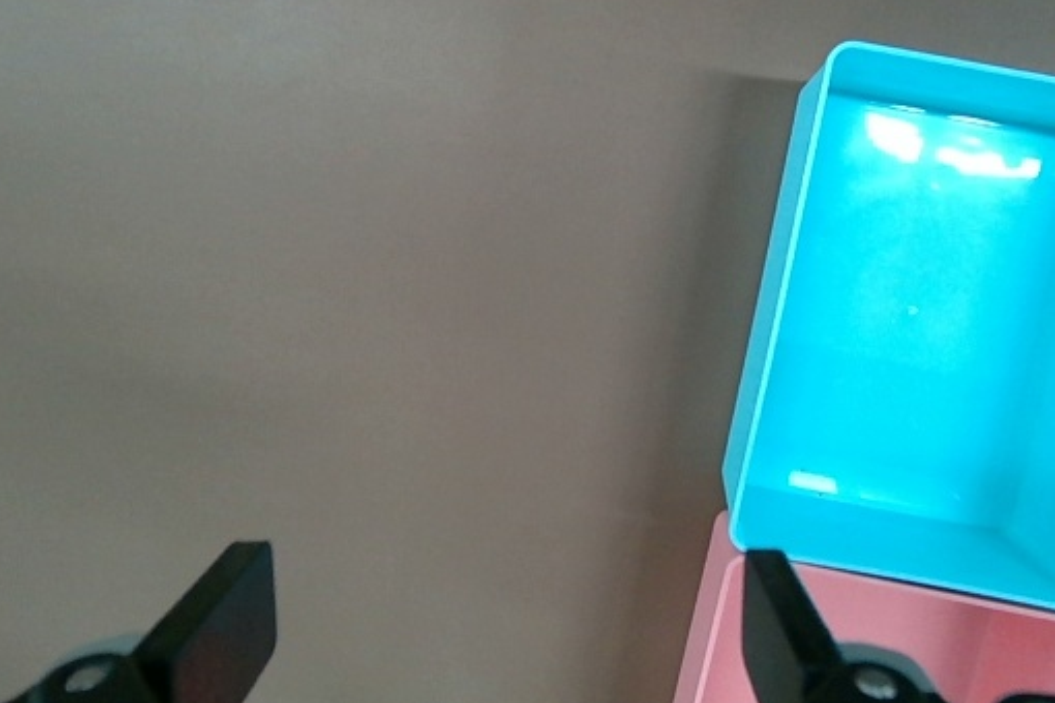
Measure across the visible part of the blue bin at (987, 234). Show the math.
Actual size ≈ 32.3 cm
Edge pixels: (917, 580), (1021, 74)
Size in the image = √((1021 - 917)² + (580 - 74)²) = 517 px
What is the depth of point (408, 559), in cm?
61.6
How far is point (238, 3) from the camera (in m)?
0.58
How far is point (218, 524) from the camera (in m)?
0.62
